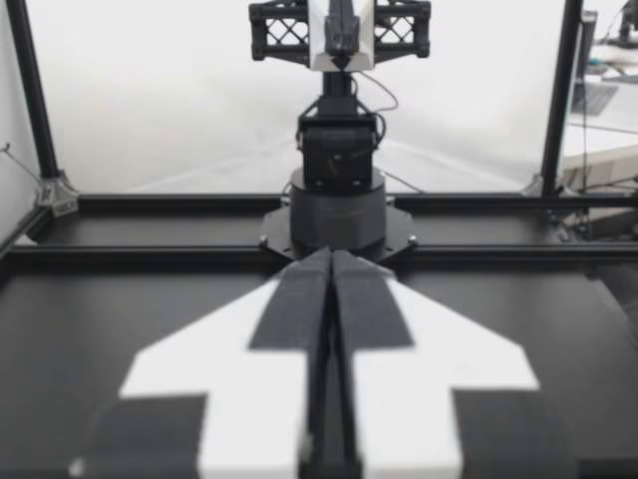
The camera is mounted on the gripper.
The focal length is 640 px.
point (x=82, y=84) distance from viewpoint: 0.891 m.
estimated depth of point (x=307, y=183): 0.748 m.
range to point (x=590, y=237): 0.883 m.
